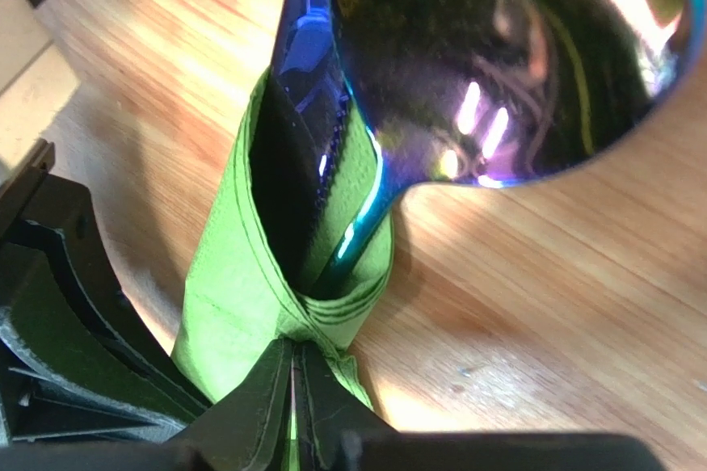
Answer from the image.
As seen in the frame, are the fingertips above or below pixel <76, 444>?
In the frame, the fingertips are above pixel <76, 444>.
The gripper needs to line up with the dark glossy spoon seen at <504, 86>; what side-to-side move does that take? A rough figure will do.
In the left-right direction, the dark glossy spoon seen at <504, 86> is displaced from the claw by 3 centimeters right.
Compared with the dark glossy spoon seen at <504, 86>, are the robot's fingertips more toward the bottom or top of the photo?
The robot's fingertips are closer to the bottom edge than the dark glossy spoon seen at <504, 86>.
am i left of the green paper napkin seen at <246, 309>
No
